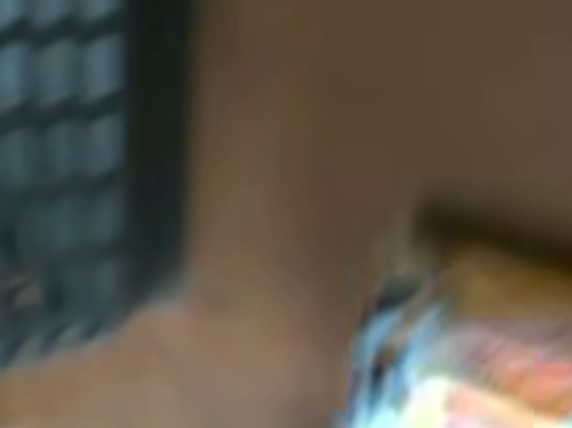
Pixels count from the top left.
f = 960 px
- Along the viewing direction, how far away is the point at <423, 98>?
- Around 331mm.
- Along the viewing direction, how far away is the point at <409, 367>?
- Around 284mm.
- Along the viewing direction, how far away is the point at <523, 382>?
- Around 249mm.
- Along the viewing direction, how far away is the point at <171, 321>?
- Around 527mm.
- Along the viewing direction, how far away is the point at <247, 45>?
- Around 424mm.
